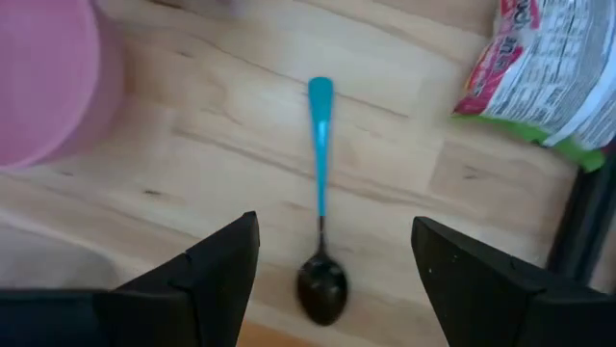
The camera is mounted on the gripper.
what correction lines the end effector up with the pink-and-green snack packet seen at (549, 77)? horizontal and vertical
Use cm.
15.4 centimetres right, 4.3 centimetres up
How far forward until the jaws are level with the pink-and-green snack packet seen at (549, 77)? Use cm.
approximately 12.7 centimetres
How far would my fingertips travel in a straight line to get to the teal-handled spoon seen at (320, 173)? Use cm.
approximately 14.8 centimetres
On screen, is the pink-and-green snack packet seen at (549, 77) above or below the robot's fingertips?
above
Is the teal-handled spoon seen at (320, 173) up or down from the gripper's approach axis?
down
